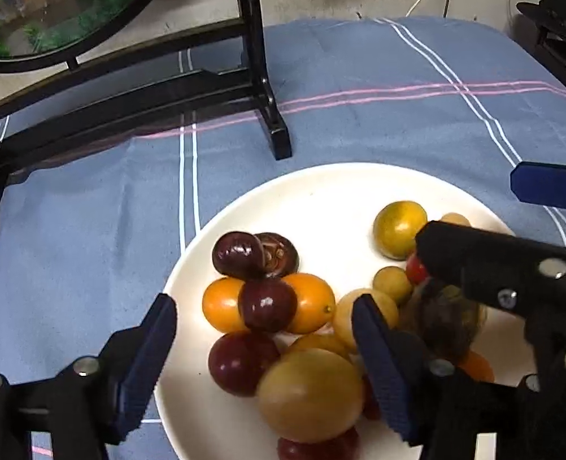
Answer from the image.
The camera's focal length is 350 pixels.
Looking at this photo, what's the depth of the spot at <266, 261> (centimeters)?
20.9 centimeters

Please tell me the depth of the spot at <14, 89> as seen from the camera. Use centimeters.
77.7 centimeters

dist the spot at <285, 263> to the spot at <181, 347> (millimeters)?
84 millimeters

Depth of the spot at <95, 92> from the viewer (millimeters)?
392 millimeters

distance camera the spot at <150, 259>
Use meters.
0.252 meters

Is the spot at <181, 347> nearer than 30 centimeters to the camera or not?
yes

